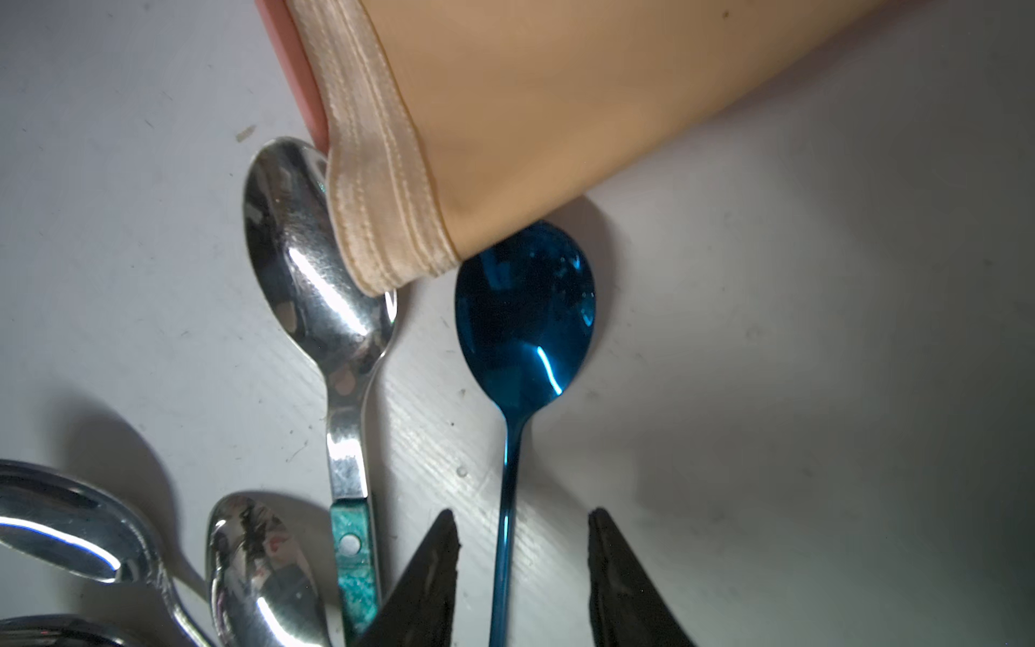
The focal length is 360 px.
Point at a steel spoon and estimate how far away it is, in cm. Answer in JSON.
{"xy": [105, 558], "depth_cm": 12.0}
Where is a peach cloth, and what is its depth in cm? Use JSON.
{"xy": [508, 100], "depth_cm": 9.5}
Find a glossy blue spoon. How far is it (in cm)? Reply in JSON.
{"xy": [526, 300], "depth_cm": 10.6}
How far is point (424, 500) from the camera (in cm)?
11.9
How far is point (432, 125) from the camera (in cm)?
9.4
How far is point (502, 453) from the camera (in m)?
0.12
